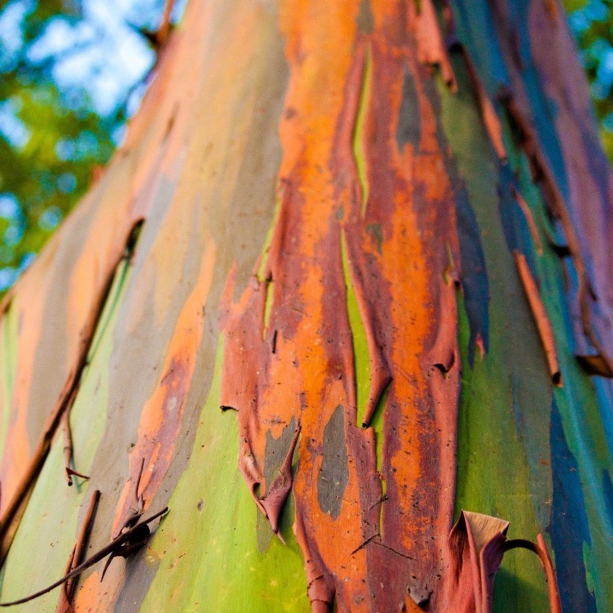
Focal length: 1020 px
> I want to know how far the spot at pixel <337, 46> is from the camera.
I'd say 1.38m.
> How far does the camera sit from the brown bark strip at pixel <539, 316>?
The camera is 1.15m from the brown bark strip at pixel <539, 316>.
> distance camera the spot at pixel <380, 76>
Looks like 1.33m.
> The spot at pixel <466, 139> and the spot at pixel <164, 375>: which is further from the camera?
The spot at pixel <466, 139>, by depth.
